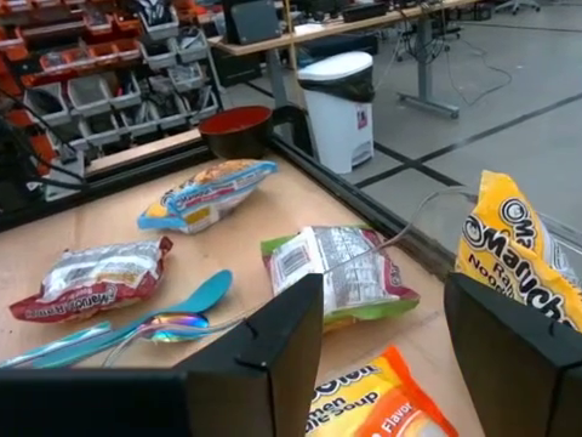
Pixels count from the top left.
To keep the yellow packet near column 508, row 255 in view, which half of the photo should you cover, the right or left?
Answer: Left.
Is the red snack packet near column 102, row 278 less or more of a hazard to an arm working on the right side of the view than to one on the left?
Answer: Less.
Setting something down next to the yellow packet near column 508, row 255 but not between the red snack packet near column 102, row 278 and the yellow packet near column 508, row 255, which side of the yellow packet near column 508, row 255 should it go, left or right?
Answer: Right.
